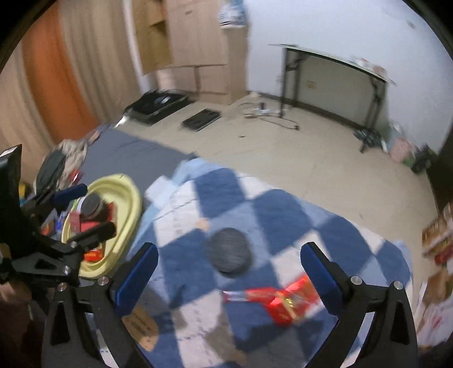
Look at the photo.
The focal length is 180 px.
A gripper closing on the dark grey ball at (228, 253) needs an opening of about 6.3 centimeters.
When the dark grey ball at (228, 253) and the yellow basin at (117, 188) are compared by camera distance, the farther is the yellow basin.
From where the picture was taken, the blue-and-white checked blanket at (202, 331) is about 20.6 centimeters away.
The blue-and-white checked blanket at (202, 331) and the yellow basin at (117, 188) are 37.5 centimeters apart.
